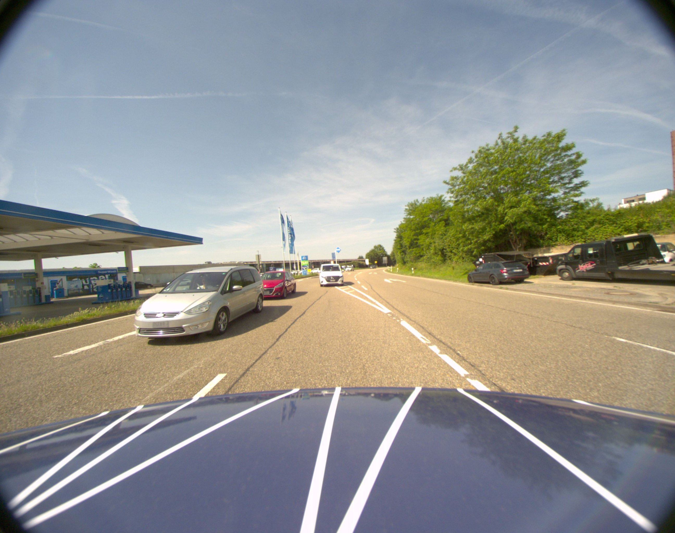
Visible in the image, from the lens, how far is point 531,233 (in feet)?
66.9

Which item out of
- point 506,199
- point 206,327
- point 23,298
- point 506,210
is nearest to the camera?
point 206,327

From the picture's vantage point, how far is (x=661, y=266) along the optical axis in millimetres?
10829

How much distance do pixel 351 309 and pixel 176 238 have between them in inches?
791

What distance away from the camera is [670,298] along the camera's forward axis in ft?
27.0

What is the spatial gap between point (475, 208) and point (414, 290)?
34.3 ft

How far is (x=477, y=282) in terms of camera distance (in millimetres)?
17648

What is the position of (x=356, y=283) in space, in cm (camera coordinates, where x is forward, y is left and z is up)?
(2264, -167, -132)

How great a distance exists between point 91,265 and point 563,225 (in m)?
64.5

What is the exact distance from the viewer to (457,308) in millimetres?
8539

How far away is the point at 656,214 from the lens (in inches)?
625

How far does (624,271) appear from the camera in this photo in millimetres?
10855

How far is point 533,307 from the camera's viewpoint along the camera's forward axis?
8.37m

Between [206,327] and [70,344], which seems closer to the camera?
[206,327]

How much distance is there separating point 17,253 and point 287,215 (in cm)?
2611

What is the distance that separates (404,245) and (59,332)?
4552cm

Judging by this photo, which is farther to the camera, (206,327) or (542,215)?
(542,215)

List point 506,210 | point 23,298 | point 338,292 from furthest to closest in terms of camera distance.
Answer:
point 23,298, point 506,210, point 338,292

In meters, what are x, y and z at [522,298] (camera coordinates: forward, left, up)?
(10.23, -7.93, -1.27)

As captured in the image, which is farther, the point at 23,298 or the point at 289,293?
the point at 23,298

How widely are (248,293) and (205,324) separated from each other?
2.39 meters

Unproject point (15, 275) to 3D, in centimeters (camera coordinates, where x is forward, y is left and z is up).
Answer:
(2907, 3967, -83)

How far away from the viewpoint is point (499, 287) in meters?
13.6
